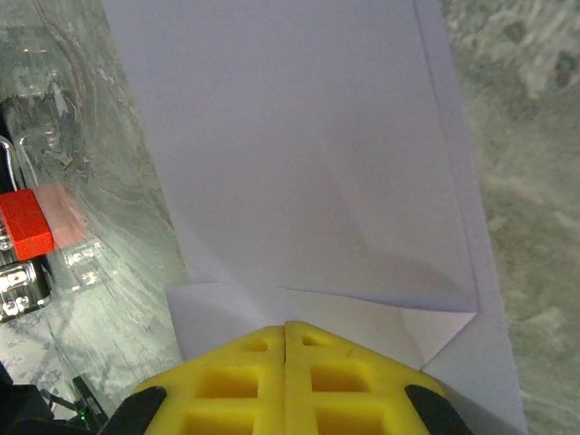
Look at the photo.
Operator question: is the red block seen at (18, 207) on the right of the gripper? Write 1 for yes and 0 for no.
0
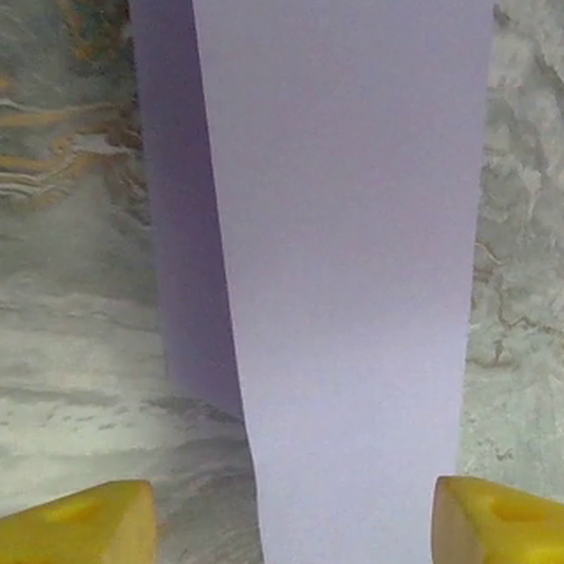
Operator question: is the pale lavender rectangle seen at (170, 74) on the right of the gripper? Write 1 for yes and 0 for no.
0
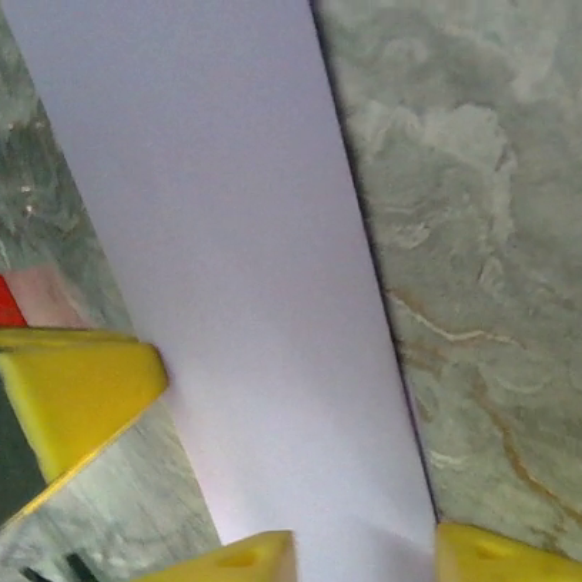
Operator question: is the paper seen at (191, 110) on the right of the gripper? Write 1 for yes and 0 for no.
0
